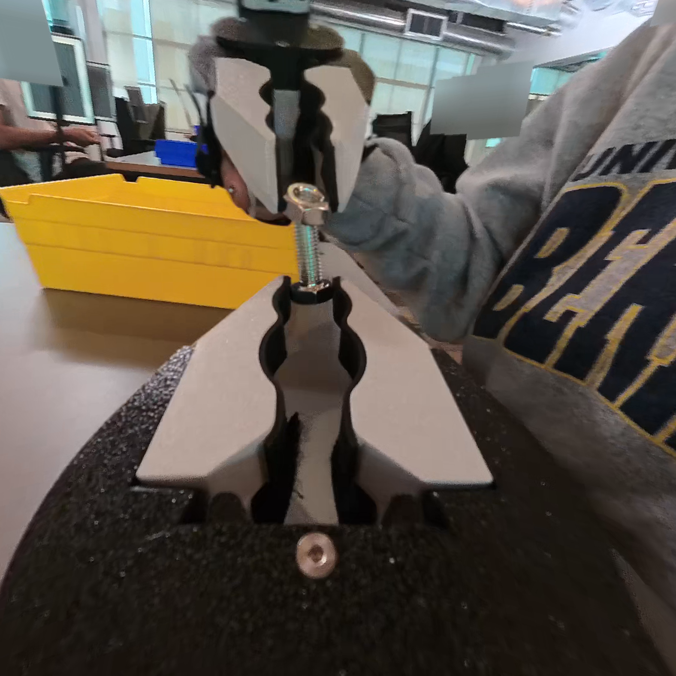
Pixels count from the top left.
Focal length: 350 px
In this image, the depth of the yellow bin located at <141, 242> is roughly 319 mm.
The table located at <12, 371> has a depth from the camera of 234 mm.
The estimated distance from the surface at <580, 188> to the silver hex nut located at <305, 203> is 243 mm.
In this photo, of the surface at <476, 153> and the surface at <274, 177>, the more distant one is the surface at <476, 153>.
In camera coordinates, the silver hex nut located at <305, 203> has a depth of 116 mm.
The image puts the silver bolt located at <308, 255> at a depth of 130 mm.
